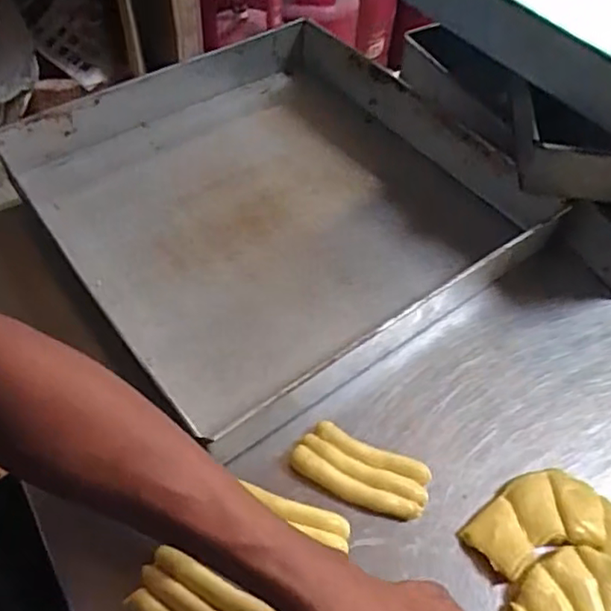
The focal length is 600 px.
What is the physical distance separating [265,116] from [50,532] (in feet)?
1.654

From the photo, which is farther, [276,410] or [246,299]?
[246,299]

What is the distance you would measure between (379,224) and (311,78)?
254 mm

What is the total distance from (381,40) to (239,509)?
192.0cm

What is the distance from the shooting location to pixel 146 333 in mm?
518

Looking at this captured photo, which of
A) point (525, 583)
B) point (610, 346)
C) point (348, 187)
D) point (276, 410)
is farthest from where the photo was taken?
point (348, 187)

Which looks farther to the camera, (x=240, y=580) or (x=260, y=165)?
(x=260, y=165)

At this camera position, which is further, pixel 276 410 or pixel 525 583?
pixel 276 410

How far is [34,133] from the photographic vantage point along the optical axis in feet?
2.013

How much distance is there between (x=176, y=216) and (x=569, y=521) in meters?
0.440

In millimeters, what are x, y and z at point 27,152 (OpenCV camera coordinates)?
(-293, -161, 613)

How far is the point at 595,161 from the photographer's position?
0.525 meters

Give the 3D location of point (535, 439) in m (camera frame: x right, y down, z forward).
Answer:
(0.184, 0.107, 0.490)

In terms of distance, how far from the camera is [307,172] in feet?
2.174

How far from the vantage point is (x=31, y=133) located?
0.610 meters

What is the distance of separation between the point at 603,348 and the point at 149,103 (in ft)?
1.750

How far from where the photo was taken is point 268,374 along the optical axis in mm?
507

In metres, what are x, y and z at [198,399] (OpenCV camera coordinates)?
(-0.089, 0.077, 0.490)

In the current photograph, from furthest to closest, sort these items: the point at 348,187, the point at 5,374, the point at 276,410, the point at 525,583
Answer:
the point at 348,187 → the point at 276,410 → the point at 525,583 → the point at 5,374

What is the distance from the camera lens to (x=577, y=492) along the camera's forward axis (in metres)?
0.451

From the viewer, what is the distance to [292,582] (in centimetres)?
30.7

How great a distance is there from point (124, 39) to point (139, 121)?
1.018 meters

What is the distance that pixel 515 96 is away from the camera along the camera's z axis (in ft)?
2.252
